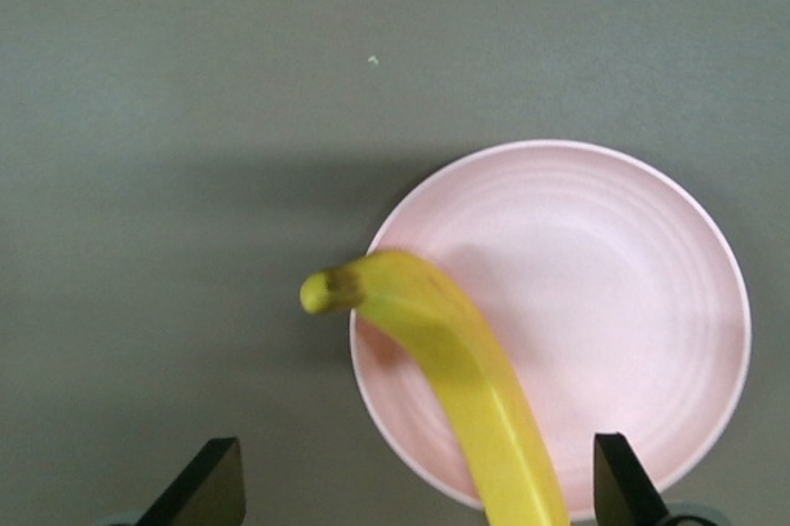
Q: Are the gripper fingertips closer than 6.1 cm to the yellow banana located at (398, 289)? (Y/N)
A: N
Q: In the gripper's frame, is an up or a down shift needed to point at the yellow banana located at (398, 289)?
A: up
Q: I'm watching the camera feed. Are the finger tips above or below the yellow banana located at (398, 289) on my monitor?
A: below
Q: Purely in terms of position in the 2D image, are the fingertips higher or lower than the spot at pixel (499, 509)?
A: higher
